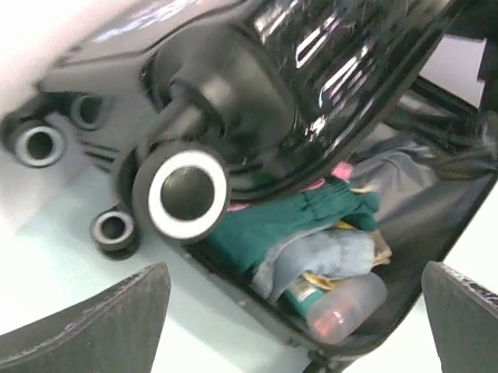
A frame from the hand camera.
The lateral offset of the translucent bottle near (344, 306) from the gripper fingertips is 2 inches right.
In the gripper's forward direction, the gap from the tips to the translucent bottle near (344, 306) measures 6 inches.
